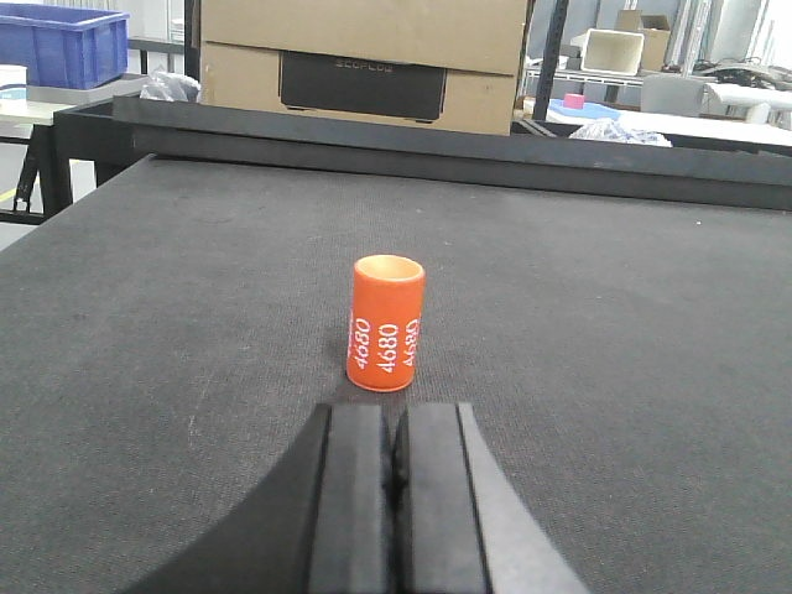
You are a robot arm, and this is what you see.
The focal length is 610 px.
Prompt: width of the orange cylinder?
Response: 46 mm

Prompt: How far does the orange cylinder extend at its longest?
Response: 89 mm

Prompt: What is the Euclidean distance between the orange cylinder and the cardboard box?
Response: 597 mm

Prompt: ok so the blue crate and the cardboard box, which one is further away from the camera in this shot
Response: the blue crate

